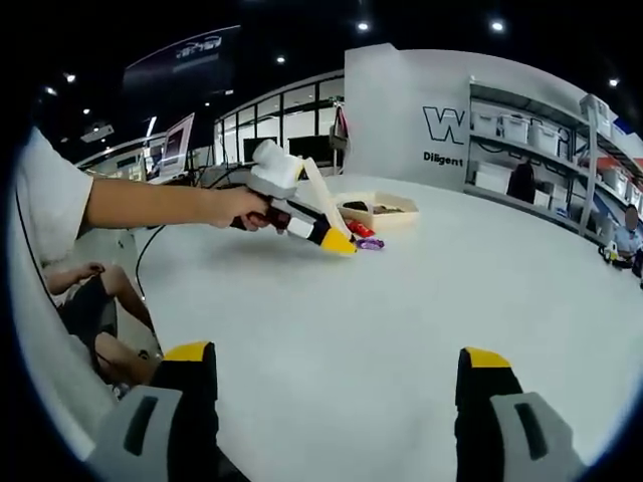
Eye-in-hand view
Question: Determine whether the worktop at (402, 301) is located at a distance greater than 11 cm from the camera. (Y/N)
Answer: Y

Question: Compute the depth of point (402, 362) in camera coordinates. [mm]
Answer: Around 151 mm.

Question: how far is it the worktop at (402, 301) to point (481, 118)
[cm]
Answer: Best guess: 224.6 cm.

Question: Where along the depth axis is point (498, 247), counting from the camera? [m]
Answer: Close to 0.346 m.

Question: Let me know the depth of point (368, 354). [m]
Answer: I'd estimate 0.160 m.

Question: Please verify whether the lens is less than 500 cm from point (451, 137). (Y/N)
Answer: Y

